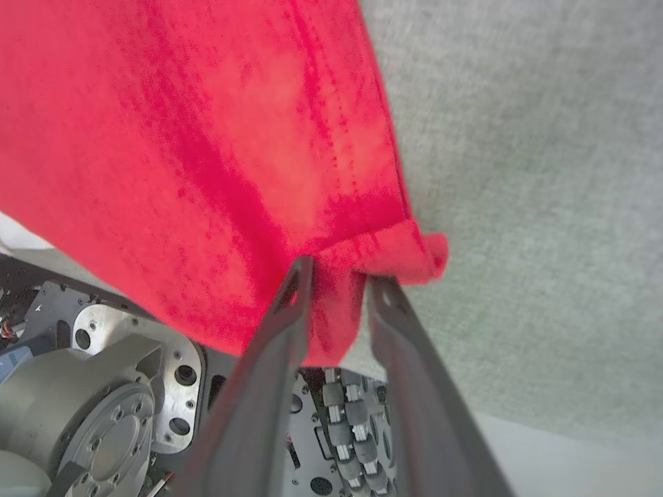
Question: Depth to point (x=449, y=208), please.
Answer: 0.106 meters.

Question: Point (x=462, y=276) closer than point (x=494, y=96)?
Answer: No.

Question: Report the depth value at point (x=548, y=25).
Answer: 0.079 meters.

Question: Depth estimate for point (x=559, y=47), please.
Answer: 0.079 meters.

